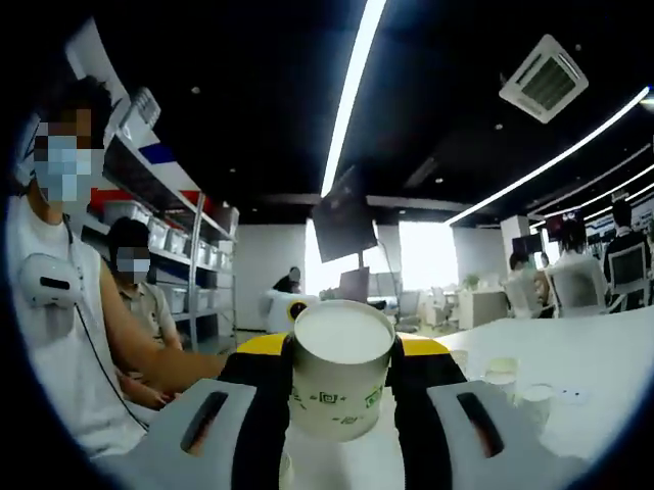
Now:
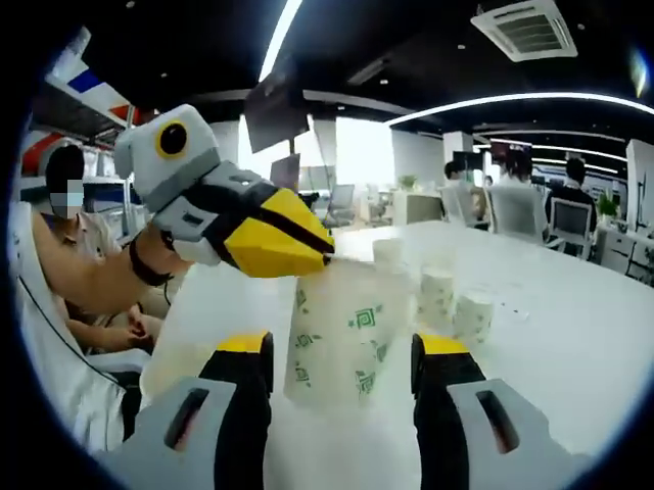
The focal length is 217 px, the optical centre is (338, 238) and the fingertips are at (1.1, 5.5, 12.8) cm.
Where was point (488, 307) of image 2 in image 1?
[546, 402]
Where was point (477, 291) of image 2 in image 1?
[538, 386]
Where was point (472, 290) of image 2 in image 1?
[533, 387]
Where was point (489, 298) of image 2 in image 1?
[548, 393]
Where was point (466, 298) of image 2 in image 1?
[525, 399]
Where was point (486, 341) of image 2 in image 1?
[544, 432]
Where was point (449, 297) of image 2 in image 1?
[510, 401]
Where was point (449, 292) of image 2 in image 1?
[511, 394]
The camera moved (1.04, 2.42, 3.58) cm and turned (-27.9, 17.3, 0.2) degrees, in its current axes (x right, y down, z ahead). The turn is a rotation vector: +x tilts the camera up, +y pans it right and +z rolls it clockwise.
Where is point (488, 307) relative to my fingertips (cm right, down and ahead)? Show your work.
Match in image 1: (546, 402)
Lens distortion: too large to triangulate
Estimated depth ≈ 21.4 cm
Right of the camera ≈ 18.8 cm
Down from the camera ≈ 8.7 cm
Offset = (right, down, depth) - fingertips = (18.8, 8.7, 21.4) - (1.1, 5.5, 12.8) = (17.7, 3.2, 8.6) cm
Between the fingers? no
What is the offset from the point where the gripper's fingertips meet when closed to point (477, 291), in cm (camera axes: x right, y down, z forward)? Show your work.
Match in image 1: (538, 386)
Lens distortion: too large to triangulate
Estimated depth ≈ 24.5 cm
Right of the camera ≈ 18.9 cm
Down from the camera ≈ 7.2 cm
Offset = (right, down, depth) - fingertips = (18.9, 7.2, 24.5) - (1.1, 5.5, 12.8) = (17.8, 1.7, 11.7) cm
Between the fingers? no
